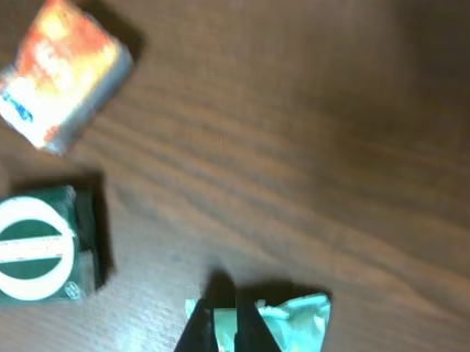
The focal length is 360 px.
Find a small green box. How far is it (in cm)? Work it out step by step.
Position in the image: (36, 227)
Opposite edges: (32, 192), (42, 301)
Apparent span = sqrt((42 - 32)^2 + (301 - 192)^2) = 109 px
Physical span: about 6.1 cm
Depth = focal length * physical span / apparent span = 360 * 6.1 / 109 = 20.1 cm
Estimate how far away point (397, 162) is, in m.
0.20
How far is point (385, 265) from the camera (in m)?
0.20
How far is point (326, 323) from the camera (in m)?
0.20
